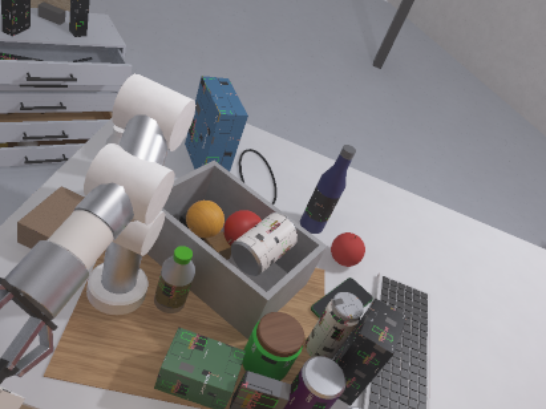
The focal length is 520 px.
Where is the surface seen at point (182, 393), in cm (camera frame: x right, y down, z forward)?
(-14.0, 29.7, 81.9)

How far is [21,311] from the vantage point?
33.95 inches

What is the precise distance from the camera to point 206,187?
112.2cm

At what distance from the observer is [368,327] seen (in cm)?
82.0

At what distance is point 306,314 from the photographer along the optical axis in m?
1.03

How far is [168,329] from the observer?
912 millimetres

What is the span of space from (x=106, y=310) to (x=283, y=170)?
0.62 m

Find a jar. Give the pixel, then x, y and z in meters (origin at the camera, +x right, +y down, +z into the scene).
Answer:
[335, 326], at (0.108, 0.208, 0.880)

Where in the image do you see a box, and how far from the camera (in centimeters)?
(215, 124), 111.9 centimeters

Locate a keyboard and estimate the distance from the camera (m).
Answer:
[403,388], 0.948 m

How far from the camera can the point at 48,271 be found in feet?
1.82

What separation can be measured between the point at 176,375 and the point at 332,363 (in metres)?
0.24

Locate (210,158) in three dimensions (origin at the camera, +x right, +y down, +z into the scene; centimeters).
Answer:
(-13.7, -10.2, 118.0)

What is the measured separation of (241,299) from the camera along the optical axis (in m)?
0.91

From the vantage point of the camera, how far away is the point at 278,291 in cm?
89.3

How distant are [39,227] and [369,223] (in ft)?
2.47
